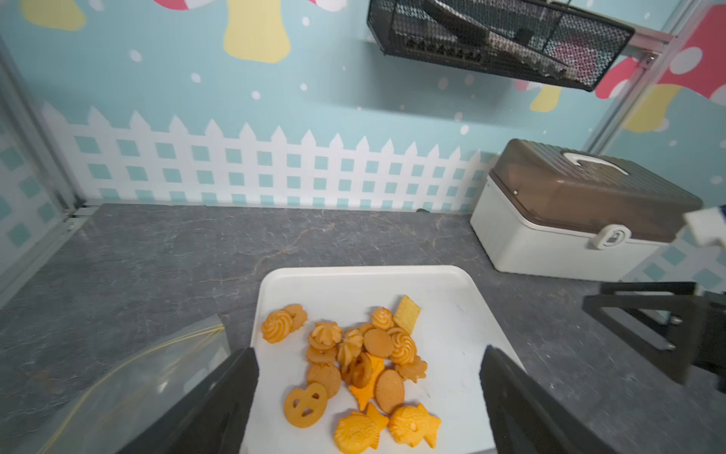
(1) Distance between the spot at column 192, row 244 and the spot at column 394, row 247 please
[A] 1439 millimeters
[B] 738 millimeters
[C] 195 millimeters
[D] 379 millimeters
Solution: D
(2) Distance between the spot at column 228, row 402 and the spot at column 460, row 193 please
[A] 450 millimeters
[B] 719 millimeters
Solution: B
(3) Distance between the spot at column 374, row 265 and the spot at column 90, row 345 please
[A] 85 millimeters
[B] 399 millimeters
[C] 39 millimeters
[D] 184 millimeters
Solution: B
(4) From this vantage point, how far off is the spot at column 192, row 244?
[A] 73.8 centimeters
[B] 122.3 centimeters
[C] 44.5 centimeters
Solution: C
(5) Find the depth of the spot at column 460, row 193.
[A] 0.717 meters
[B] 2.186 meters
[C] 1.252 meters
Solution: A
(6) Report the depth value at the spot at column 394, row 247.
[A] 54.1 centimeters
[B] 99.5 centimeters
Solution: A
